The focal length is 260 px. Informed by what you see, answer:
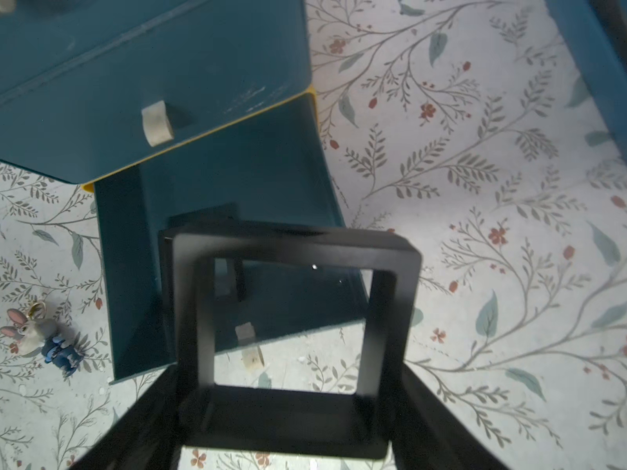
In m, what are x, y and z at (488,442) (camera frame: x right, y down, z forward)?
(0.127, 0.143, 0.212)

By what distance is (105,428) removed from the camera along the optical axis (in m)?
0.233

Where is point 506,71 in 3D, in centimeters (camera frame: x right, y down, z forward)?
(16.6, -13.2, 24.6)

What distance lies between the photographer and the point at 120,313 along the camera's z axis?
19.5 centimetres

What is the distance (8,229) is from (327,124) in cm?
38.6

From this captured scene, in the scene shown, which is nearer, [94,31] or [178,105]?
[94,31]

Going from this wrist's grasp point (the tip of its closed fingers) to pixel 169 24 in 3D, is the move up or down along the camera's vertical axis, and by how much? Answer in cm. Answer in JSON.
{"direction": "up", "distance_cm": 12.9}

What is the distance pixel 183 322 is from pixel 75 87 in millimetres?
117

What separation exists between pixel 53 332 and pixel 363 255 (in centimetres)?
33.2

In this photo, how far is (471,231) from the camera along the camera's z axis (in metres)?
0.231

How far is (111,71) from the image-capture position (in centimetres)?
10.9

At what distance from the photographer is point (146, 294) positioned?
22.6 cm

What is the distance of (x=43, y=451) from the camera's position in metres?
0.234

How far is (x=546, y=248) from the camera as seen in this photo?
225mm

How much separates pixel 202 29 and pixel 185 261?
9.7cm

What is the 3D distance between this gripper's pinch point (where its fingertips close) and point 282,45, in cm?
14.1

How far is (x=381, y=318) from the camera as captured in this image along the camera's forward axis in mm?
89

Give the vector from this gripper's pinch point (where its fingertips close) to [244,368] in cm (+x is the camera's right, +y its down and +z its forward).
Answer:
(-5.3, 6.3, 13.8)

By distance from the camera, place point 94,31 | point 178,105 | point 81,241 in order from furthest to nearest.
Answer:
point 81,241
point 178,105
point 94,31

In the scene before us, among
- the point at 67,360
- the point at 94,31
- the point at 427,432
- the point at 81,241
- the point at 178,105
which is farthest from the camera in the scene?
the point at 81,241

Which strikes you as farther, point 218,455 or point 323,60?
point 323,60

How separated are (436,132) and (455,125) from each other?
1.7 centimetres

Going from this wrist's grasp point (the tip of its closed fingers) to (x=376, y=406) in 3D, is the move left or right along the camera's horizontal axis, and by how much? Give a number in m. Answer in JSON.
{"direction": "right", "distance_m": 0.030}

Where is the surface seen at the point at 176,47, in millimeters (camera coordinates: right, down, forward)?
(-61, -79, 110)

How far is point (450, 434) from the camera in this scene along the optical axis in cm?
6.7

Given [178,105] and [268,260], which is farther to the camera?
[178,105]

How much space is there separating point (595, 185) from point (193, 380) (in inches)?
11.99
